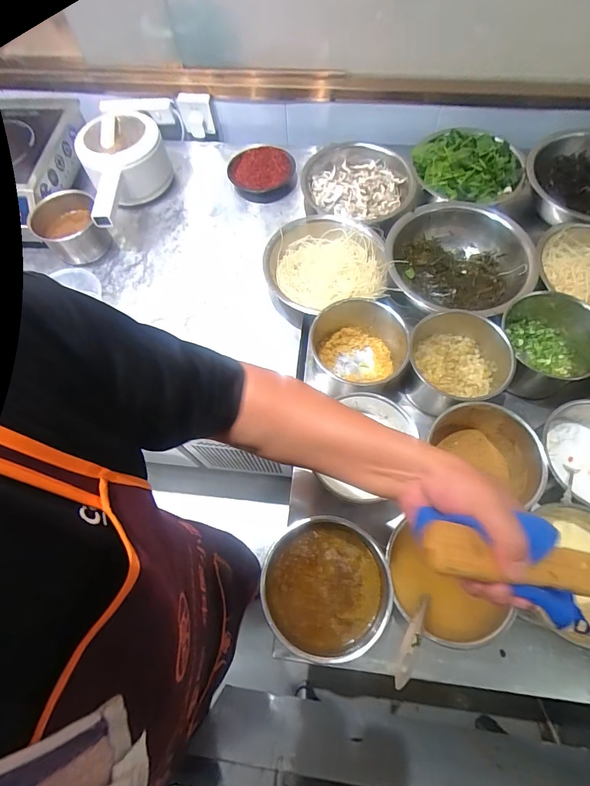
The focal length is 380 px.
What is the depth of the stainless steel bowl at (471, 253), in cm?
78.1
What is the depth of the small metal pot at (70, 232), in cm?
89.0
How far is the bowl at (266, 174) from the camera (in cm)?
96.4
